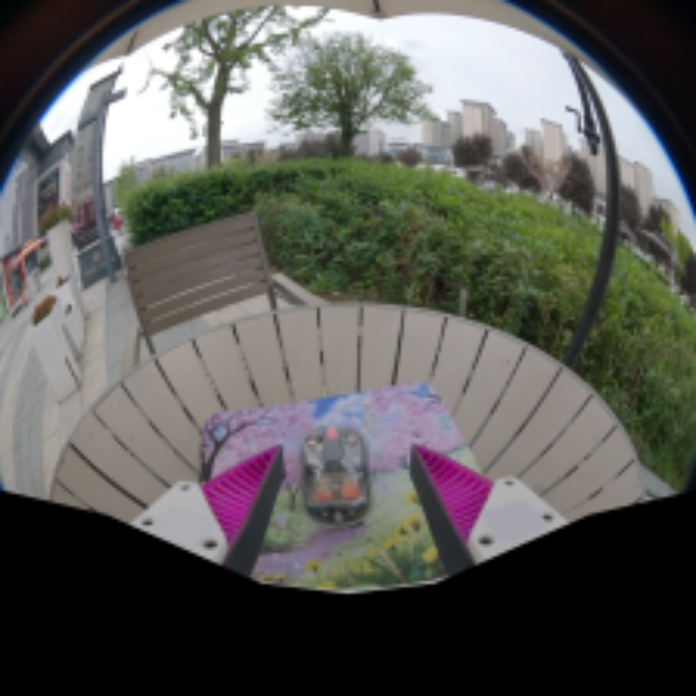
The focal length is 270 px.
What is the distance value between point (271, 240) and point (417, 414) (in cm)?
244.8

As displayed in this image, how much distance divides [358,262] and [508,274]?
114.0 cm

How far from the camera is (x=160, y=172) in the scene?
3.141 m

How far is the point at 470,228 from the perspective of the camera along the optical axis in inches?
62.33

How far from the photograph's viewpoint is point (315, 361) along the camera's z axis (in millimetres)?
359

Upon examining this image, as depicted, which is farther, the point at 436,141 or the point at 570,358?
the point at 436,141

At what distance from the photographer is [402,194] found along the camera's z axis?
2.130 m

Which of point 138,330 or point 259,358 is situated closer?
point 259,358

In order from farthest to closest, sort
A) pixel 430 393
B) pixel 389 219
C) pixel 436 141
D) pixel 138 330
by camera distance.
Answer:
pixel 436 141, pixel 389 219, pixel 138 330, pixel 430 393

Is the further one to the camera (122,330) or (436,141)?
(436,141)

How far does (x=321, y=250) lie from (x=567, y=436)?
7.296 ft

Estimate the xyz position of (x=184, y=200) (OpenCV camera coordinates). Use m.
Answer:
(-1.877, -1.682, 2.345)

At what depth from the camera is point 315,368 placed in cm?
34.8

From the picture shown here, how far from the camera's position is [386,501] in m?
0.207

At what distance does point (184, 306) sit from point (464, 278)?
1.503 meters

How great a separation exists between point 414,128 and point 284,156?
310.2 centimetres

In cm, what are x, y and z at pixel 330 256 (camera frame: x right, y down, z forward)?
(-14.9, -76.9, 221.6)

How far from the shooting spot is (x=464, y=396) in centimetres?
30.7

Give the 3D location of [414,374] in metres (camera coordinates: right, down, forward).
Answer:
(0.084, 0.035, 0.338)

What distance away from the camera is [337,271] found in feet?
7.111

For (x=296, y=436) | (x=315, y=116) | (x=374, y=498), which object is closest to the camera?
(x=374, y=498)

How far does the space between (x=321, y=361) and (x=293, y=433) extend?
0.390ft

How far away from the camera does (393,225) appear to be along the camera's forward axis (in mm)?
1798
